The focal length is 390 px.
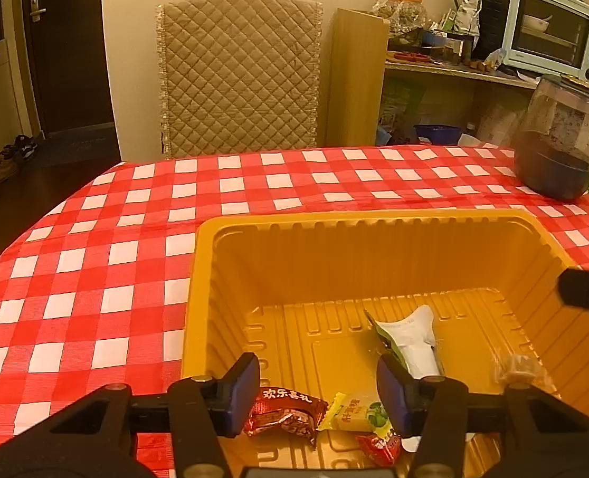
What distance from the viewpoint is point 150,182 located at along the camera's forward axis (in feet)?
1.48

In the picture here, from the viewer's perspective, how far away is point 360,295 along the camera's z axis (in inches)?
11.98

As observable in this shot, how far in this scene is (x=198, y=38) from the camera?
2.947ft

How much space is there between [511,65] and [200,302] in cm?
117.1

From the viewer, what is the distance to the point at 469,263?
30.4 cm

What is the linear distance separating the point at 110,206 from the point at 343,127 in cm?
88.4

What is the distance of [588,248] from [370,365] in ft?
1.07

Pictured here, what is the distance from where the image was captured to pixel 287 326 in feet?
0.93

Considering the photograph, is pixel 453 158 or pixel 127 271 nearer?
pixel 127 271

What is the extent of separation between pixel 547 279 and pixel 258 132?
36.19 inches

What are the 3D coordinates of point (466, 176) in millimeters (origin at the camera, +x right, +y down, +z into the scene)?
(229, -87, 487)

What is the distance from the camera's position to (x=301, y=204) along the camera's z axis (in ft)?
1.36

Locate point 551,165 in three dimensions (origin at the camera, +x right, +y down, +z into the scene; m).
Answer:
(0.335, -0.103, 0.433)

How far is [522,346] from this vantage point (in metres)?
0.26

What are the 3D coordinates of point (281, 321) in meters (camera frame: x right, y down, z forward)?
(-0.010, 0.061, 0.286)

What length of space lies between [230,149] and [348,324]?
882 mm

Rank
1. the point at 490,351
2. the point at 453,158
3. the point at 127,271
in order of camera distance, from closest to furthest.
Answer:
the point at 490,351 < the point at 127,271 < the point at 453,158

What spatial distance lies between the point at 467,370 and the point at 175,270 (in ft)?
0.81

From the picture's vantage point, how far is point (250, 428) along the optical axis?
0.20 m

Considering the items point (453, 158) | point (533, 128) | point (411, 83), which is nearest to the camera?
point (533, 128)

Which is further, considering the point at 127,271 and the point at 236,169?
the point at 236,169

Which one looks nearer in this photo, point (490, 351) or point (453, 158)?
point (490, 351)

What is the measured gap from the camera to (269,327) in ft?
0.92
